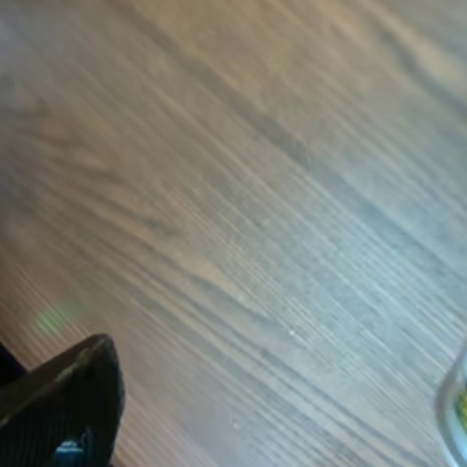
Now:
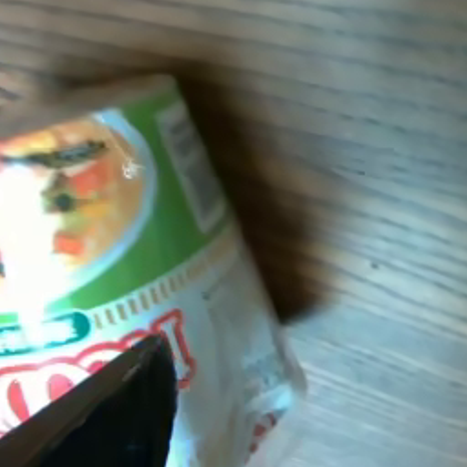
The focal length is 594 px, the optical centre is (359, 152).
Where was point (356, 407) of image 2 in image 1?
out of view
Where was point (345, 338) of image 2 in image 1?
out of view
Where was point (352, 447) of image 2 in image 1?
out of view
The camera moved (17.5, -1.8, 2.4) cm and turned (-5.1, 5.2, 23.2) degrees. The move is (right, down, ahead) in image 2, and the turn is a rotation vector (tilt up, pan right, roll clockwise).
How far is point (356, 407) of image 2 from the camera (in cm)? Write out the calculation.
Match in image 1: out of view, so can't triangulate
Depth ≈ 22.9 cm
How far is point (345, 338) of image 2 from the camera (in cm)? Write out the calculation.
Match in image 1: out of view, so can't triangulate
Depth ≈ 21.2 cm
